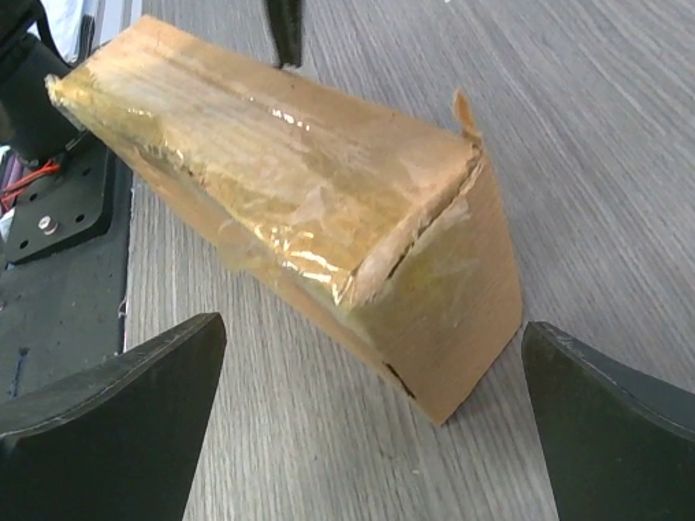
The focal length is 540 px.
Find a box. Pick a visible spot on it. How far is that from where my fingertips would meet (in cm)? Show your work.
Where the fingertips would meet: pixel (369, 334), depth ≈ 14.9 cm
Box: pixel (360, 208), depth ≈ 12.3 cm
Forward = object depth − fingertip depth = 12.3 − 14.9 = -2.6 cm
Right of the fingertips ≈ -0.2 cm
Down from the fingertips ≈ -3.2 cm
Distance = √(forward² + right² + down²) = √((-2.6)² + (-0.2)² + (-3.2)²) = 4.1 cm
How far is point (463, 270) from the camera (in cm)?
13.8
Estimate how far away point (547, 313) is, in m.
0.196
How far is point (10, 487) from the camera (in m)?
0.066
